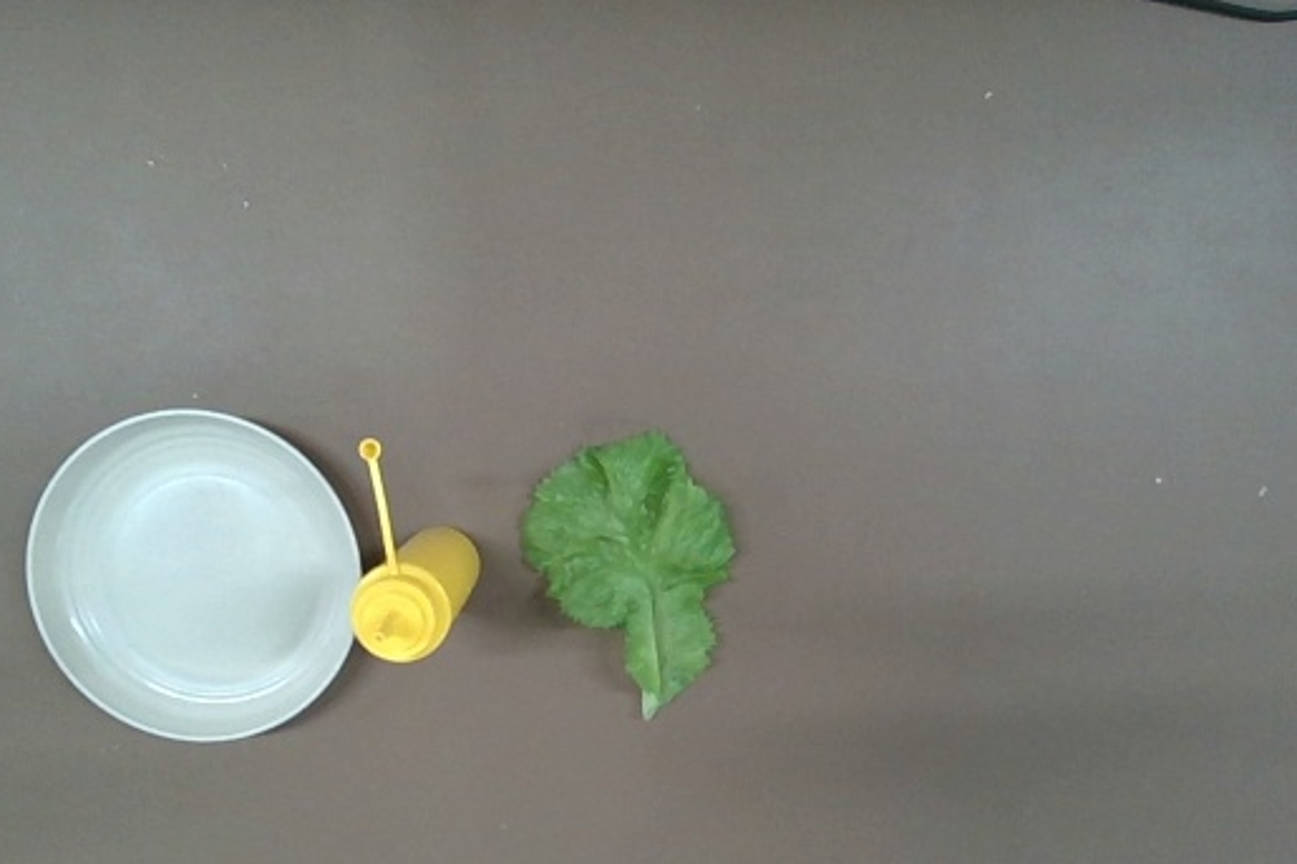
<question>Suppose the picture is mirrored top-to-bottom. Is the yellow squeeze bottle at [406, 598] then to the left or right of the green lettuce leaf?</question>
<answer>left</answer>
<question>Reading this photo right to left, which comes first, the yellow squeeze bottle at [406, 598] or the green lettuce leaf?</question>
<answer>the green lettuce leaf</answer>
